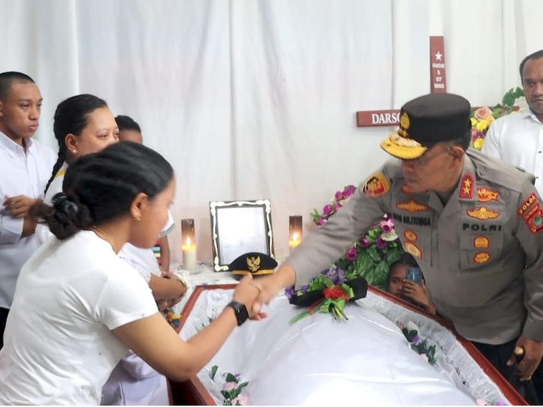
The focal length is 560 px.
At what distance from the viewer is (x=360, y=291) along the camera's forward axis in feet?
7.03

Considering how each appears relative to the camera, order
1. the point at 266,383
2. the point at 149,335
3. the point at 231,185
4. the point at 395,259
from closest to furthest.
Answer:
the point at 149,335 → the point at 266,383 → the point at 395,259 → the point at 231,185

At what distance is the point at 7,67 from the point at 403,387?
9.29ft

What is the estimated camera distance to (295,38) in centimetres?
345

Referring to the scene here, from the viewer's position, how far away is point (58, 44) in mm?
3270

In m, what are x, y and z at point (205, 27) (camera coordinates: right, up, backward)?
(-0.39, 1.05, -3.38)

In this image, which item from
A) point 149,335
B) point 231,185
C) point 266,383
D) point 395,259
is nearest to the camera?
point 149,335

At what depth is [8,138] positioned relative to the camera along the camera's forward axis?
247 centimetres

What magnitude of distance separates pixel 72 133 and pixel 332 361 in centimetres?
117

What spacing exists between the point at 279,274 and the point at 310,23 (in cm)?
206

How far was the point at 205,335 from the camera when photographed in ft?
4.36

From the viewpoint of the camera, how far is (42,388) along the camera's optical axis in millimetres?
1196

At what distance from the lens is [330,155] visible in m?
3.54

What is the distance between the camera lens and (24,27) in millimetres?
3271

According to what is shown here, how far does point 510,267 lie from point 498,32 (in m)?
2.24

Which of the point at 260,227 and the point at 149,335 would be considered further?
the point at 260,227

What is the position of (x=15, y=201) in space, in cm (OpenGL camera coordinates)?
(-103, 1, -231)

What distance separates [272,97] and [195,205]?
0.82 meters

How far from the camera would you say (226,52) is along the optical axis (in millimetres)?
3420

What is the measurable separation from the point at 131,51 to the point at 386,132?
1636mm

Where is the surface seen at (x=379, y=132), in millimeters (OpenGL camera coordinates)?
(684, 453, -3562)

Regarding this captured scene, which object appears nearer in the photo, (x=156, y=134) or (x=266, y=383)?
(x=266, y=383)

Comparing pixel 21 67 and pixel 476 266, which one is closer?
pixel 476 266
